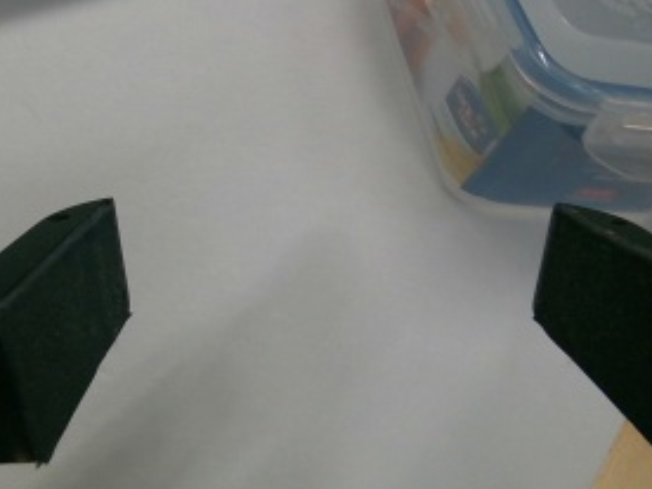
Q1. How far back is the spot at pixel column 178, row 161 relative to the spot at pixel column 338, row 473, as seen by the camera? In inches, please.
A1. Along the optical axis, the spot at pixel column 178, row 161 lies beyond the spot at pixel column 338, row 473 by 1.6 inches.

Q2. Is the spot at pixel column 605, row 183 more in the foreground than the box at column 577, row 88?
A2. no

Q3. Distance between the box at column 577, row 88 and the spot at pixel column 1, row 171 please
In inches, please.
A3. The spot at pixel column 1, row 171 lies at a distance from the box at column 577, row 88 of about 7.1 inches.

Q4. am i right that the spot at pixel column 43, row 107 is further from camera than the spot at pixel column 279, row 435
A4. yes

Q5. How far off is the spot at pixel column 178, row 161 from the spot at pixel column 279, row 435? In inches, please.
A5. The direct distance between the spot at pixel column 279, row 435 and the spot at pixel column 178, row 161 works out to 3.9 inches.

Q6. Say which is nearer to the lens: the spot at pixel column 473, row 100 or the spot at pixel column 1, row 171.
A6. Comparing the spot at pixel column 473, row 100 and the spot at pixel column 1, row 171, the smaller distance from the camera belongs to the spot at pixel column 1, row 171.

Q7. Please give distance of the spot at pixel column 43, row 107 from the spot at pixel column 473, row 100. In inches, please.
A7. Measured in 3D, the distance from the spot at pixel column 43, row 107 to the spot at pixel column 473, row 100 is 6.1 inches.

